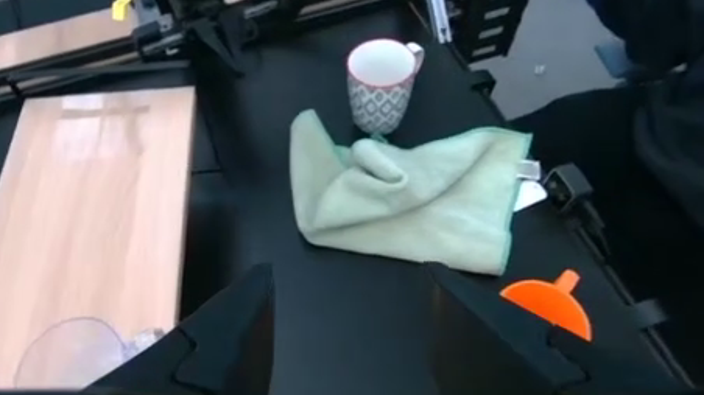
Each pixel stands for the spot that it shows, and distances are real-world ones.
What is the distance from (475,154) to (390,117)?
4.73 inches

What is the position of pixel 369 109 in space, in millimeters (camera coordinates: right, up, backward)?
(21, 114, -658)

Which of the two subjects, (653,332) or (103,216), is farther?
(653,332)

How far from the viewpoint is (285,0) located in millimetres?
813

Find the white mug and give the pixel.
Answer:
(382, 81)

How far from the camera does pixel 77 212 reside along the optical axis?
0.47 m

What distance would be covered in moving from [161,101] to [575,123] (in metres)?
0.81

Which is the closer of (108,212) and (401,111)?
(108,212)

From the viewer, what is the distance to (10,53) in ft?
2.58

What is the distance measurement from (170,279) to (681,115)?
3.019ft

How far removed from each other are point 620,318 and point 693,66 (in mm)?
602

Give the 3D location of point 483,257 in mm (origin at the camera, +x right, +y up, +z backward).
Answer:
(147, -68, -587)

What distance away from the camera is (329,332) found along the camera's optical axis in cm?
56.2

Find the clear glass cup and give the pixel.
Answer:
[81, 355]

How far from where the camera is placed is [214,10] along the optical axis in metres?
0.57

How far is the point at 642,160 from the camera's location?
3.214ft

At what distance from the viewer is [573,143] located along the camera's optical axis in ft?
3.29

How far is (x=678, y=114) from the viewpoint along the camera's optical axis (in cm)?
95.0

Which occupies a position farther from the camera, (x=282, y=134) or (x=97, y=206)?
(x=282, y=134)
